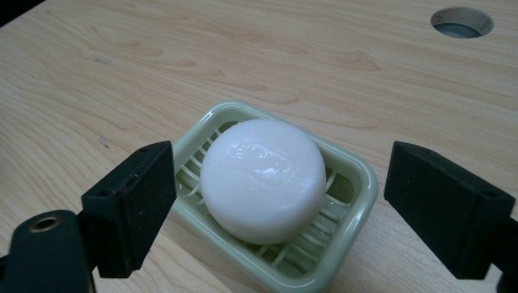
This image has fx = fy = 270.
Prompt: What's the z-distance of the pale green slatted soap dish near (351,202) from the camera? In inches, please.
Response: 5.7 in

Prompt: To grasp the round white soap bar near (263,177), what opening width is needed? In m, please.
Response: 0.063 m

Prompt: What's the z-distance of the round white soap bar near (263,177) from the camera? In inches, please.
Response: 5.1 in

